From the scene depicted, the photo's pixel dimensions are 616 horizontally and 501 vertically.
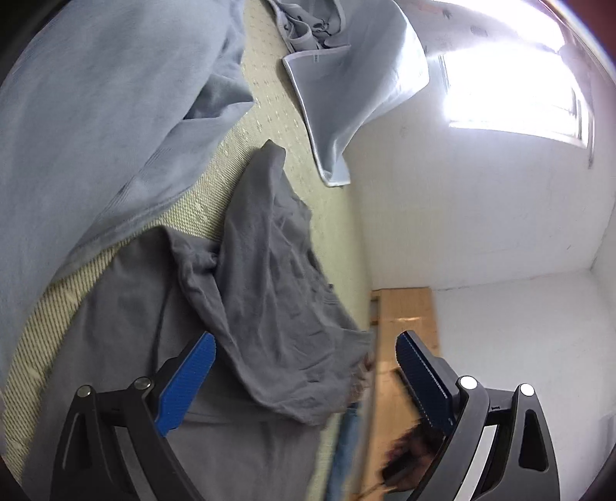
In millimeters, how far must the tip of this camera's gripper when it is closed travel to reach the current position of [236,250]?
82

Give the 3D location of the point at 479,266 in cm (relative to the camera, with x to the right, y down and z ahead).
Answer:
(123.3, -1.0, 133.3)

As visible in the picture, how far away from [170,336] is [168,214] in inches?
3.21

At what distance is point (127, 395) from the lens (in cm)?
5.4

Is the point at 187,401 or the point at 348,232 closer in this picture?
the point at 187,401

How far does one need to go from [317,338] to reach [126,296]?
27.3 centimetres

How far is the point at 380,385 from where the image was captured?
3.850 ft

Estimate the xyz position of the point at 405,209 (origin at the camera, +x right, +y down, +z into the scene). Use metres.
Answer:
(0.564, -0.321, 1.200)

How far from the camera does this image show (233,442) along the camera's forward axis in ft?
0.537

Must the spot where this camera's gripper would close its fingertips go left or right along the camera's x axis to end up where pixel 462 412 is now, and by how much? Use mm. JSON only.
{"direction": "right", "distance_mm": 50}

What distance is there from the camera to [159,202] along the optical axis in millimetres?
115

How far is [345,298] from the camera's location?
0.730 meters

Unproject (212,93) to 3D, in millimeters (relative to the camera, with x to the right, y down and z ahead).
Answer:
(-63, -120, 122)

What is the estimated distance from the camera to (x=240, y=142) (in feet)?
0.747

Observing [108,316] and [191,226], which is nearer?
[108,316]

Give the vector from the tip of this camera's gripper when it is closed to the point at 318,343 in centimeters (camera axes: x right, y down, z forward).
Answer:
(2.2, 7.8, 20.6)

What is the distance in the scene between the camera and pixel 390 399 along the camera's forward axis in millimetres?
1090

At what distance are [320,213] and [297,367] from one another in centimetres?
33.5

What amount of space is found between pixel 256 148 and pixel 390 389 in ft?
4.332

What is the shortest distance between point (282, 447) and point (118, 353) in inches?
9.74

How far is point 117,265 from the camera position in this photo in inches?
3.87

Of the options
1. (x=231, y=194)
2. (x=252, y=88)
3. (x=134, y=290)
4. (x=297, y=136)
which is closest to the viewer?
(x=134, y=290)

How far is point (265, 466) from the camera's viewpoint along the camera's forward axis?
198mm

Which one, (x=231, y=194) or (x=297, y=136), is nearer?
(x=231, y=194)

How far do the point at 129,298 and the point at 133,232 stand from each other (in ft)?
0.122

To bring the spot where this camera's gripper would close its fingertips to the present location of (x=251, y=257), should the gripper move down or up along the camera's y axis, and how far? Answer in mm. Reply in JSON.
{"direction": "up", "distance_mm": 43}

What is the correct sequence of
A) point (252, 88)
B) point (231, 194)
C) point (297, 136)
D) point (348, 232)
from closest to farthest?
1. point (231, 194)
2. point (252, 88)
3. point (297, 136)
4. point (348, 232)
